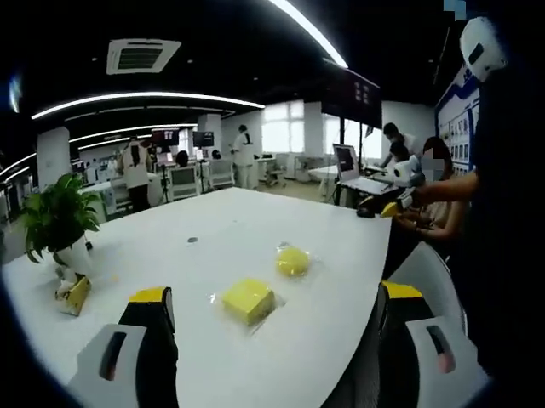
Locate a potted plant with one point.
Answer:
[58,223]

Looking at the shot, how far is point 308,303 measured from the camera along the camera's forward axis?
0.34 metres

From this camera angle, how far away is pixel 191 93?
338.3 centimetres

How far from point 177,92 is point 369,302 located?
184.11 inches

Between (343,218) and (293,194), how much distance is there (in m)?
3.31

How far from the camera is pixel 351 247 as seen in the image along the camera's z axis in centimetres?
55.0

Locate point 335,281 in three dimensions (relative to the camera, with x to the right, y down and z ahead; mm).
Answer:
(147, 192, 402)

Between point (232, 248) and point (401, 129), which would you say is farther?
point (401, 129)

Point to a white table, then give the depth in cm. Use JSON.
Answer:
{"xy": [255, 229], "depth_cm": 69.3}

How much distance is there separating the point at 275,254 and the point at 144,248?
471 millimetres

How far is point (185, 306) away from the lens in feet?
1.01

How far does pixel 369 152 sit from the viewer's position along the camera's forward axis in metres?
4.00

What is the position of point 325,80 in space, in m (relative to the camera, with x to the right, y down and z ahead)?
(0.266, -0.664, 0.771)

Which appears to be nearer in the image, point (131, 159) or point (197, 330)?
point (197, 330)

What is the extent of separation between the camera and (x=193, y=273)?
1.392 ft

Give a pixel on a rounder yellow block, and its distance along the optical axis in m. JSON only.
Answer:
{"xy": [292, 261], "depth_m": 0.431}

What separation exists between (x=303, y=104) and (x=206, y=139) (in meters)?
3.16

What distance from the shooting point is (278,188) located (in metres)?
4.69

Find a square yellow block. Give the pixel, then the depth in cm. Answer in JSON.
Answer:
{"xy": [249, 300], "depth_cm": 30.3}

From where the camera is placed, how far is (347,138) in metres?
4.39
